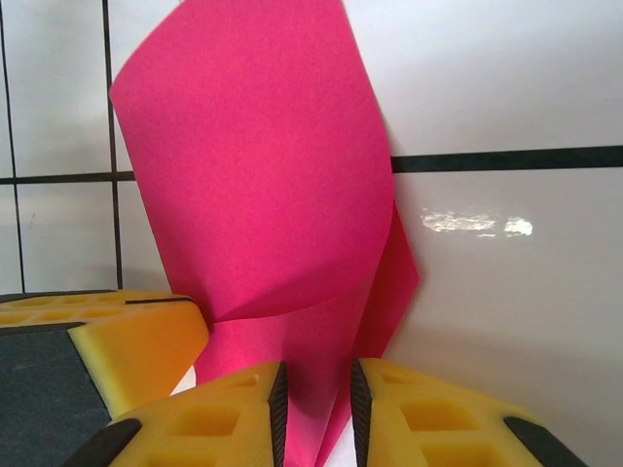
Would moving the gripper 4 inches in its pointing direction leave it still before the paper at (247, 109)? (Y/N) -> N
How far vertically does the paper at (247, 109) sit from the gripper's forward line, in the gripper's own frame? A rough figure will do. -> up by 2 inches
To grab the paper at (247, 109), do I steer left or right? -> left
